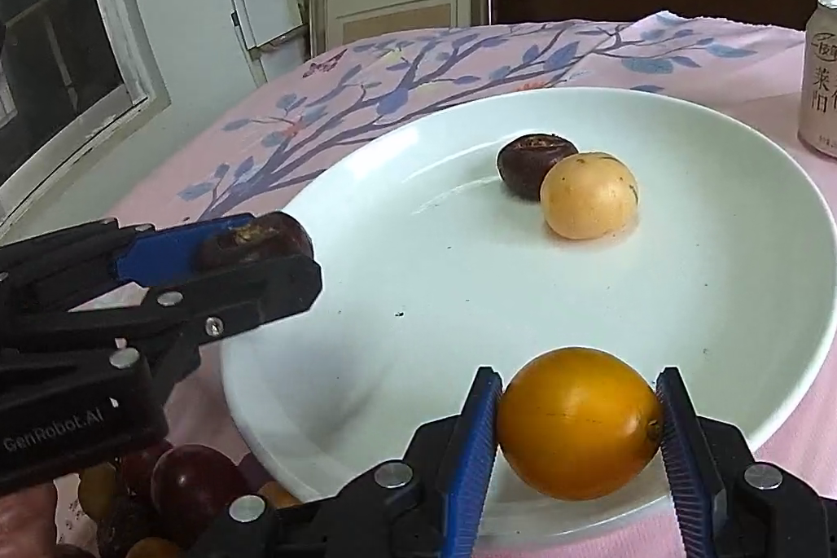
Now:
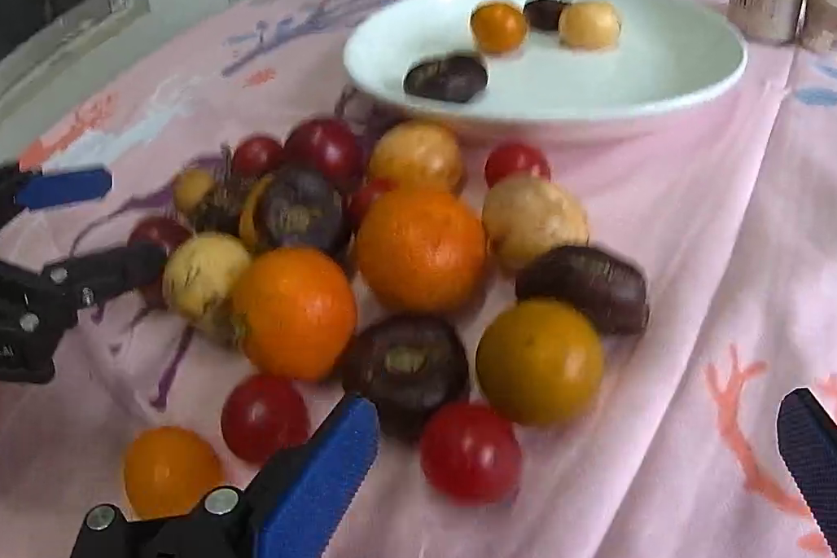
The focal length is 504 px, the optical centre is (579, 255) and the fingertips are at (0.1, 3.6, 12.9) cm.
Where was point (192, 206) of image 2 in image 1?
[99, 517]
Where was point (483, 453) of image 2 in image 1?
out of view
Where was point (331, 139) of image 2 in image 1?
[201, 482]
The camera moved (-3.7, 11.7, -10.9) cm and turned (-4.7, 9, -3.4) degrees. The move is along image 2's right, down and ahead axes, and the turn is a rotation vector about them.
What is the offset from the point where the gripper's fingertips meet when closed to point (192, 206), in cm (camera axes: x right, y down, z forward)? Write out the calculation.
Match in image 1: (99, 517)
Lens distortion: too large to triangulate
Depth ≈ 19.7 cm
Right of the camera ≈ -19.5 cm
Down from the camera ≈ -2.5 cm
Offset = (right, down, depth) - fingertips = (-19.5, -2.5, 19.7) - (0.1, 3.6, 12.9) = (-19.6, -6.1, 6.8) cm
Would closing now pinch that exact spot? no
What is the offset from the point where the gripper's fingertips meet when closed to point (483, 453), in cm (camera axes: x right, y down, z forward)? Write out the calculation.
Match in image 1: out of view, so can't triangulate
Depth ≈ 12.0 cm
Right of the camera ≈ -2.5 cm
Down from the camera ≈ 5.1 cm
Offset = (right, down, depth) - fingertips = (-2.5, 5.1, 12.0) - (0.1, 3.6, 12.9) = (-2.6, 1.5, -0.9) cm
Would closing now pinch that exact spot? maybe
